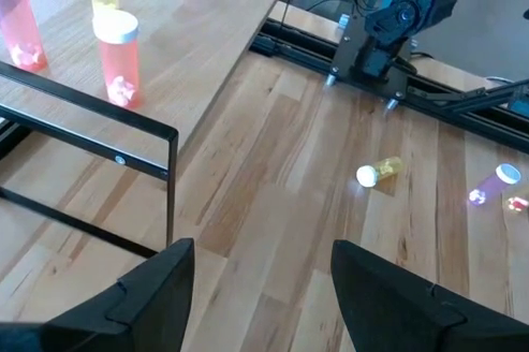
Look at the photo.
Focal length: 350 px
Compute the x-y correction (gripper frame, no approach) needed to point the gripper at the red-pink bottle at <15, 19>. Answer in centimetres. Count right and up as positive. (-16.3, 8.8)
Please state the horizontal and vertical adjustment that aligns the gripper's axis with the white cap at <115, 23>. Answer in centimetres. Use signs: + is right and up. (-8.6, 8.3)
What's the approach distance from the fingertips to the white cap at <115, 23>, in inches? 5.4
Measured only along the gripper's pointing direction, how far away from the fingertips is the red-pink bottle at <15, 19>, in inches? 6.5
